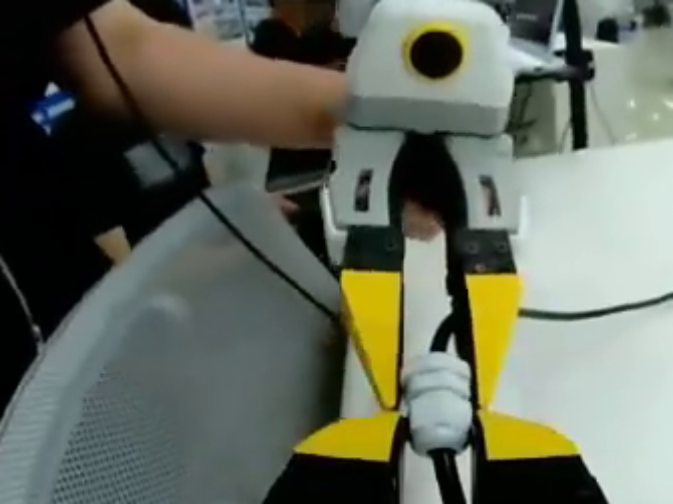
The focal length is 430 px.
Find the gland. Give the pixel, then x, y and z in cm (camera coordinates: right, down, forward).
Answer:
(438, 400), at (2.7, 4.2, 11.2)

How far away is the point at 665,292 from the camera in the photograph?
11.87 inches

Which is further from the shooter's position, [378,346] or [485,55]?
[485,55]

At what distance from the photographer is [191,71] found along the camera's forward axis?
0.305 meters

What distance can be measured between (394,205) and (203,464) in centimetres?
19.6

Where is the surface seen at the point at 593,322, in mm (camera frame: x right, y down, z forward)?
(212, 65, 308)

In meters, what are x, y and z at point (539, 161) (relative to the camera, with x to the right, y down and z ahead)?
(0.319, -0.142, 0.607)

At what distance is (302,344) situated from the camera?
0.359 m

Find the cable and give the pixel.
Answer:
(457, 490)

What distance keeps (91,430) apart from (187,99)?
9.71 inches

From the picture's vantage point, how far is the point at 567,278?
36.5 centimetres

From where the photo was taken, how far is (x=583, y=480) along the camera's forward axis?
0.063 meters

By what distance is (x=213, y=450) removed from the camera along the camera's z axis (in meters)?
0.244

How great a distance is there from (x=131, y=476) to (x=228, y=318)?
0.145 m

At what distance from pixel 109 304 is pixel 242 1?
3.796 metres

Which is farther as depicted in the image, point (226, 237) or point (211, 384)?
point (226, 237)

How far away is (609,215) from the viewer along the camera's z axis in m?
0.430

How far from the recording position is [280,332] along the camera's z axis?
0.346m

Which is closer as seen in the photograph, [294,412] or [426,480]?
[426,480]
